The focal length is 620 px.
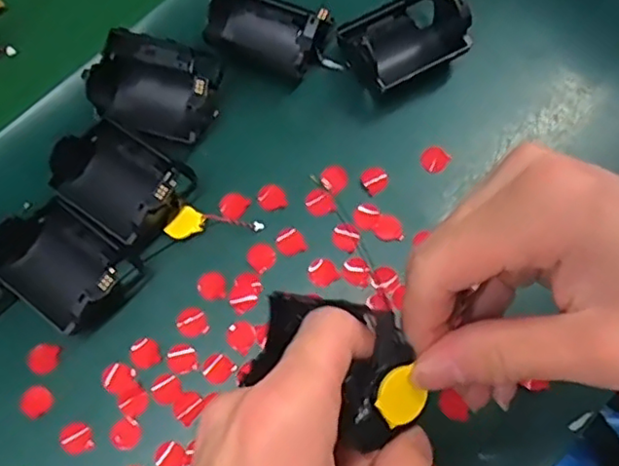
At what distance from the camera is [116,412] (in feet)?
1.10

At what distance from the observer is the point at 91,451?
1.078 feet

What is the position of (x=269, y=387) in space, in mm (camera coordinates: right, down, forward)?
(-11, 43, 173)

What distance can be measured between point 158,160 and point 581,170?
0.823ft

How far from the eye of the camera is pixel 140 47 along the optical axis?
375 mm

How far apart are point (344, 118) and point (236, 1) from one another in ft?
0.34

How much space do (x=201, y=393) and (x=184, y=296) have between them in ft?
0.18

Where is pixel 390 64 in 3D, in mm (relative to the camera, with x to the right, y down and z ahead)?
(52, -108, 401)

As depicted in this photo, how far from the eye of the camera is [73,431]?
33.2cm

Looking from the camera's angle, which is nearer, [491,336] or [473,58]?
[491,336]

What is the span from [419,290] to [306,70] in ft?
0.76

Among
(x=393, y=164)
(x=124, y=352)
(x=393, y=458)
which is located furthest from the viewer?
(x=393, y=164)

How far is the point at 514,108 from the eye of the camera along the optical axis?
39.5 centimetres

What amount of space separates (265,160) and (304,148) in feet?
0.08

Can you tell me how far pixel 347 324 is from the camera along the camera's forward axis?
20.7 centimetres

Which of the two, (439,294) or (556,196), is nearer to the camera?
(556,196)

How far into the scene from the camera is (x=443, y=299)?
0.669ft

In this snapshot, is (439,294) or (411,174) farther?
(411,174)

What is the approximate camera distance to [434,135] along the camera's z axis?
387 millimetres

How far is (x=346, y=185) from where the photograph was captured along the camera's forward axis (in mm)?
375

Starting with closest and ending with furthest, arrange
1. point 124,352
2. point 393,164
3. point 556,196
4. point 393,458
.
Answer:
point 556,196, point 393,458, point 124,352, point 393,164

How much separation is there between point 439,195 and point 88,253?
20.7 centimetres

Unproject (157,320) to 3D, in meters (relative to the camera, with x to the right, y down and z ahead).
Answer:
(-0.086, 0.049, 0.351)
